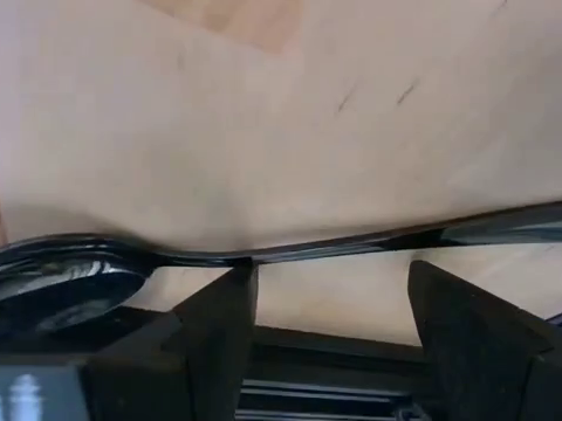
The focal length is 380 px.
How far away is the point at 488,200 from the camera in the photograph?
3.34 inches

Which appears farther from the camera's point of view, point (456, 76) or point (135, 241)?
point (135, 241)

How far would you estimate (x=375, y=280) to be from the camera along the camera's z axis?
0.113 meters

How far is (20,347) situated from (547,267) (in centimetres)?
15.1

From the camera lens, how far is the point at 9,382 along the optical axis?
0.037 meters

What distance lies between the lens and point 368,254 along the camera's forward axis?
0.101 m

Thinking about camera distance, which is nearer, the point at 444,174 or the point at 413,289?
the point at 444,174

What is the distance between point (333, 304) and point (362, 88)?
8.1 cm

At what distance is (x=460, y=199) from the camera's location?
3.32 inches

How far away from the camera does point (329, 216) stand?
87 mm

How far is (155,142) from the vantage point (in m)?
0.067

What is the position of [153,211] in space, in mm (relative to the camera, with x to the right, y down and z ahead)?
(-27, 0, 83)

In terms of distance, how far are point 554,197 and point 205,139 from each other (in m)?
0.079

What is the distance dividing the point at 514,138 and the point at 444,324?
0.141 feet

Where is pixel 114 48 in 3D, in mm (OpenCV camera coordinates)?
(-24, -23, 56)

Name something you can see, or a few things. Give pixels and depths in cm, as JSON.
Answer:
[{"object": "dark spoon", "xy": [278, 252], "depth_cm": 9.7}]

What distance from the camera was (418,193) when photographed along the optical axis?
8.2cm
